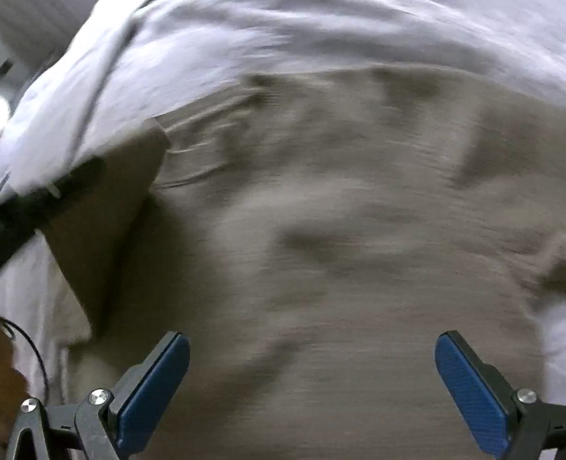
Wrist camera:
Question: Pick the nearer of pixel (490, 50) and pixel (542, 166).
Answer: pixel (542, 166)

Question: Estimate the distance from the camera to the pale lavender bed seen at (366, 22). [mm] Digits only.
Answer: 197

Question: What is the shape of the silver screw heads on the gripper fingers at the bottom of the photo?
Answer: Round

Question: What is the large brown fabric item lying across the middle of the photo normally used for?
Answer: Being worn as clothing

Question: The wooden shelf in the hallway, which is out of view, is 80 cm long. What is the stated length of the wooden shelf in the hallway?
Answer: 80 cm

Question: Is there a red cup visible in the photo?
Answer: No, there is no red cup visible in the photo.

